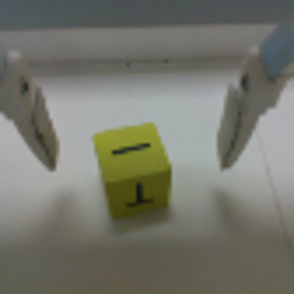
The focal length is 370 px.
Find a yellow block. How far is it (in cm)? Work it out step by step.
Location: (134, 166)
Edges: (102, 176), (170, 161)
Apparent span = √((170 − 102)² + (176 − 161)²) = 70 px
Physical span ≈ 3.3 cm
Distance = focal length × physical span / apparent span = 370 × 3.3 / 70 = 17.4 cm
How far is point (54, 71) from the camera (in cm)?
28.4
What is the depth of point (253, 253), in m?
0.194
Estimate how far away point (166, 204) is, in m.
0.210
